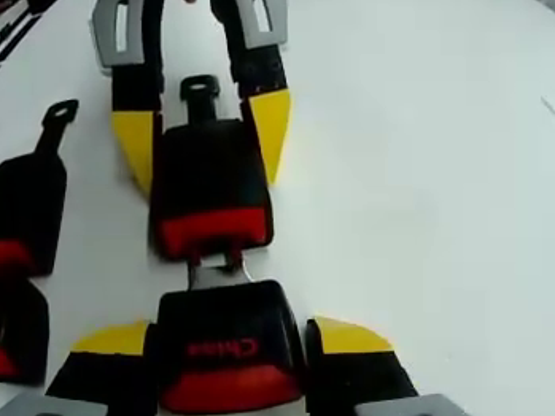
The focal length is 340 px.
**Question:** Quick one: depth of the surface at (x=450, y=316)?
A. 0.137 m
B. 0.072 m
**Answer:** A

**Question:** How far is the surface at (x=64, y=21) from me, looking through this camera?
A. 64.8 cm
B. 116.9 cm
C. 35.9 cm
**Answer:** C

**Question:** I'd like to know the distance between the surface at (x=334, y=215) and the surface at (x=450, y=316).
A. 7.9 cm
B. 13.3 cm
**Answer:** A

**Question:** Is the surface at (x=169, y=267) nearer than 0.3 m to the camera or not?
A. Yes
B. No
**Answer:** A

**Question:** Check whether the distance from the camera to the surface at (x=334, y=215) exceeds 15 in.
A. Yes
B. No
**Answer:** B

